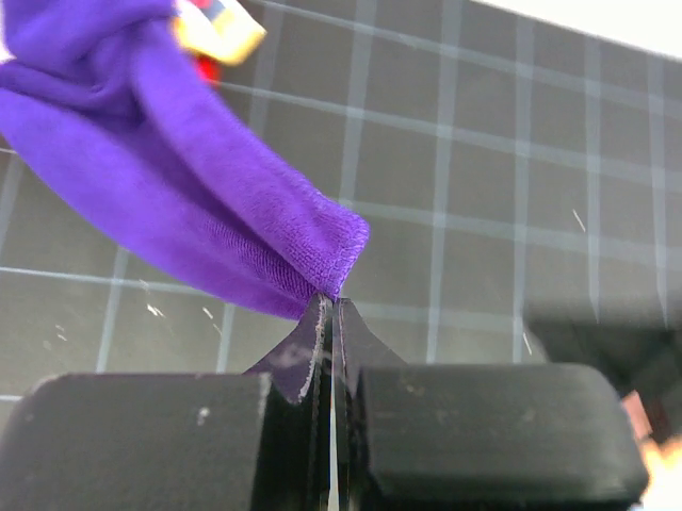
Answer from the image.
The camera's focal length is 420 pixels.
Query: is the purple towel at (x=182, y=203) more distant from the lens than the spot at (x=366, y=97)
Write 1 for yes and 0 for no.
Result: 0
Query: The spot at (x=386, y=182) is how far from the camera? Give it in inches. Leave out the unit.
Result: 18.3
Query: Estimate the distance from the camera to the spot at (x=173, y=300). Give it in inches. Leave out the unit.
Result: 15.6
Query: Please determine how far apart the spot at (x=173, y=300) and the spot at (x=366, y=97) are. Give it in inches. Leave out the unit.
Result: 11.9
Query: depth from camera for the spot at (x=443, y=394)
Give it in inches. Leave out the unit.
Result: 1.3
